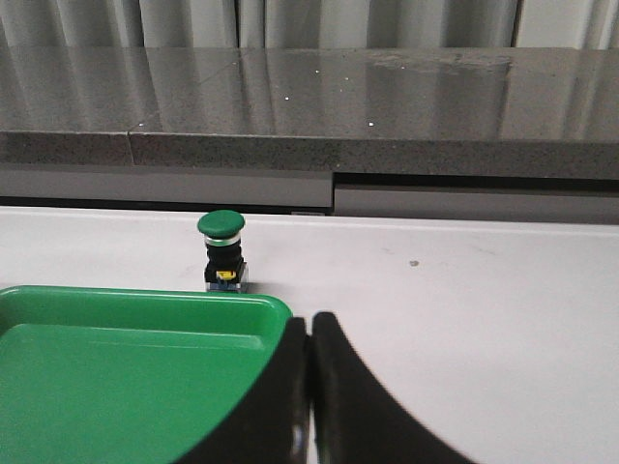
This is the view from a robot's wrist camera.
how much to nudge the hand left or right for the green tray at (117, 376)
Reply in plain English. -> Estimate: 0.139 m to the left.
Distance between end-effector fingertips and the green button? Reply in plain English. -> About 0.280 m from the green button.
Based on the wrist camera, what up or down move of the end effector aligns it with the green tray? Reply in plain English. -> 0.152 m down relative to the gripper axis.
